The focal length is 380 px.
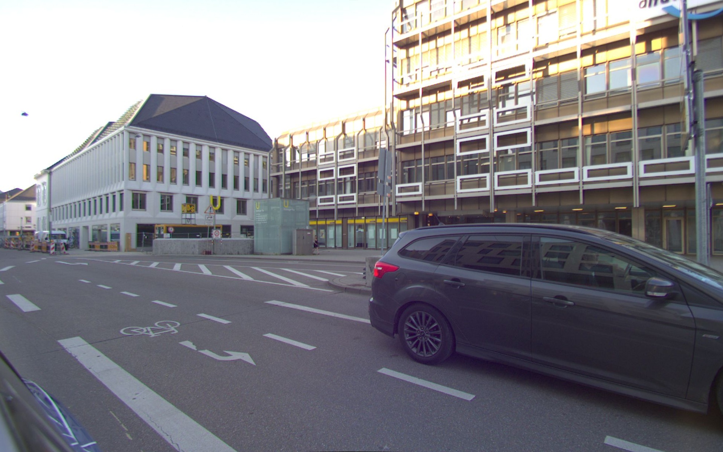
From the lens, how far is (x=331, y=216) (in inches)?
1480

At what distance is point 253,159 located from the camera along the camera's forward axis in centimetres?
5241

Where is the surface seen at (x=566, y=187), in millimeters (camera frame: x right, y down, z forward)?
(12202, -2091, 21716)

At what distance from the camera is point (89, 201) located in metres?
50.5

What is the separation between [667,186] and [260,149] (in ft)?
151

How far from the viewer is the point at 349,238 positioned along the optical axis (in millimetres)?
36672

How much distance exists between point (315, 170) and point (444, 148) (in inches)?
576

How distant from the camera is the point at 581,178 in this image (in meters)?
21.3

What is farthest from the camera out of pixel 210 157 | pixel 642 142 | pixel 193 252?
pixel 210 157

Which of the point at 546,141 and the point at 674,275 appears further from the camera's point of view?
the point at 546,141

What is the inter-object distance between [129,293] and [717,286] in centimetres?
1013

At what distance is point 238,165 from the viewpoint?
5084 centimetres

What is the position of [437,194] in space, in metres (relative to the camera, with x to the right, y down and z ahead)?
(6.06, -2.14, 27.79)

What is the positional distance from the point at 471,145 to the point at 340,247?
1666cm

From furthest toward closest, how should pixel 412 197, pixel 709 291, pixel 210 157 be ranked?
pixel 210 157 > pixel 412 197 > pixel 709 291

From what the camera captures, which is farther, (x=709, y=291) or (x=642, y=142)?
(x=642, y=142)

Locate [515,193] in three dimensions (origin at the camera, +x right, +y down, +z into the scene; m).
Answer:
(9.97, -1.89, 23.45)

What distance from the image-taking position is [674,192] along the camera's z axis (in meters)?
19.6

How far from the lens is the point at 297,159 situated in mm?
41522

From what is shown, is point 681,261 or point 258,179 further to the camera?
point 258,179

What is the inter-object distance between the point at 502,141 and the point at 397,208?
10618mm

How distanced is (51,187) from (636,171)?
8288cm

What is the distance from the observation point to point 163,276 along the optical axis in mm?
12366
